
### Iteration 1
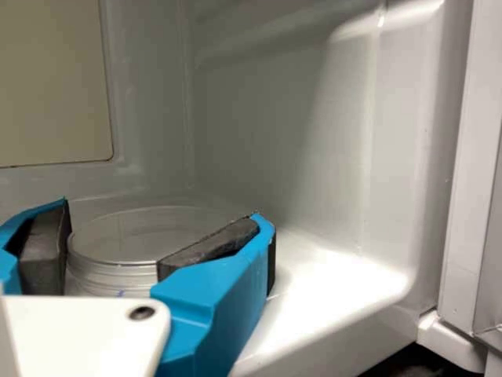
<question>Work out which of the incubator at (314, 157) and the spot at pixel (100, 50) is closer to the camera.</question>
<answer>incubator at (314, 157)</answer>
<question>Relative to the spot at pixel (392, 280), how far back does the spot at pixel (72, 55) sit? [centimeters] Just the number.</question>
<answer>11.9</answer>

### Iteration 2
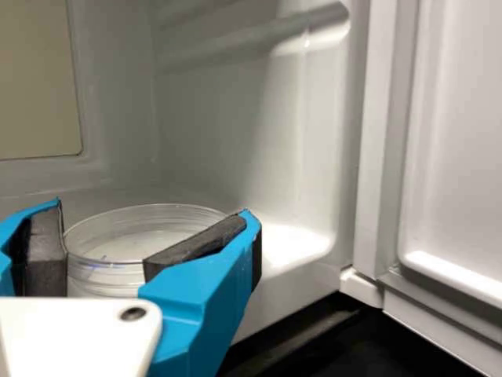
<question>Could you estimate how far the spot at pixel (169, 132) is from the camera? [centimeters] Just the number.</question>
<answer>37.4</answer>
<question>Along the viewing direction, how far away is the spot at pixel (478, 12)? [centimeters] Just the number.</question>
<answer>14.3</answer>

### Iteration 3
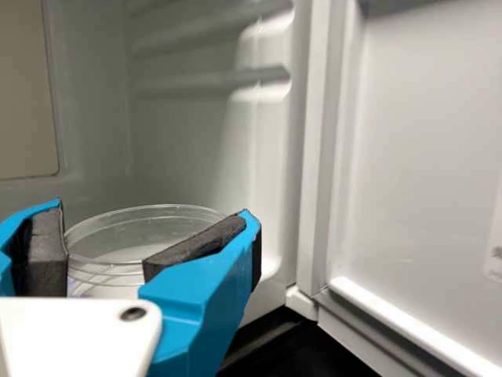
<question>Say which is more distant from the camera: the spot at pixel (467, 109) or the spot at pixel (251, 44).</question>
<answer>spot at pixel (251, 44)</answer>

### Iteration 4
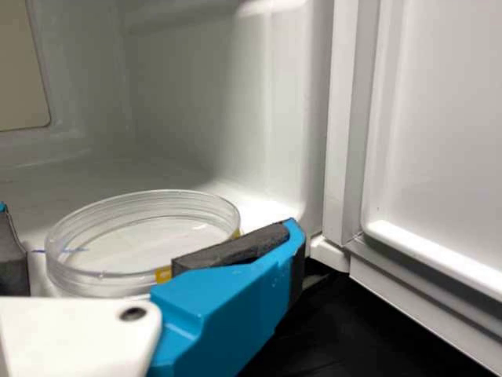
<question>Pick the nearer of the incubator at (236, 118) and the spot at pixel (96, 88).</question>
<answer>incubator at (236, 118)</answer>
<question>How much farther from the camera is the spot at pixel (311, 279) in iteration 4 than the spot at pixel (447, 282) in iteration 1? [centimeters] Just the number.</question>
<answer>6.8</answer>
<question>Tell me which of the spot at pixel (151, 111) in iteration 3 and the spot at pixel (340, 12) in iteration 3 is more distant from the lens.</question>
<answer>spot at pixel (151, 111) in iteration 3</answer>
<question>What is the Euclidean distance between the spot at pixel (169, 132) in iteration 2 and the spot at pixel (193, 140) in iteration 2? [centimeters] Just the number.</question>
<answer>4.7</answer>
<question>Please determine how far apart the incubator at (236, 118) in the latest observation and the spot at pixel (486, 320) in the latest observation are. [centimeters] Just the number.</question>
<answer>18.3</answer>
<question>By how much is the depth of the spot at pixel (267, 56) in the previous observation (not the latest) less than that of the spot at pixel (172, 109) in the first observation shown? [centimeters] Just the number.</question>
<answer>10.6</answer>
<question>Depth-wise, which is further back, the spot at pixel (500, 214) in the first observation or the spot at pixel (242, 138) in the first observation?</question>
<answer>spot at pixel (242, 138) in the first observation</answer>
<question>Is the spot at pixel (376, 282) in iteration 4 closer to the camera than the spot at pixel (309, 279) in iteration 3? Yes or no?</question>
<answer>yes</answer>
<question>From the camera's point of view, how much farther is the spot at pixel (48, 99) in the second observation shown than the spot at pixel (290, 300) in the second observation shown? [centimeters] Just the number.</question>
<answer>12.9</answer>
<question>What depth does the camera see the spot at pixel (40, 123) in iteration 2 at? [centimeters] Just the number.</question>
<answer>33.5</answer>
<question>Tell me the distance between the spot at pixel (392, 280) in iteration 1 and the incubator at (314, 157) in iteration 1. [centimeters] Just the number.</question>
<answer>7.9</answer>
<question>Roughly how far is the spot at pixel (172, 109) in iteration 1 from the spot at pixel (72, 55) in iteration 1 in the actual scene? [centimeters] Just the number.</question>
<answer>9.2</answer>
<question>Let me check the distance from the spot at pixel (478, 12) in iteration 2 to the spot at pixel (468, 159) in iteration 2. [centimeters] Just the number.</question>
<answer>6.0</answer>
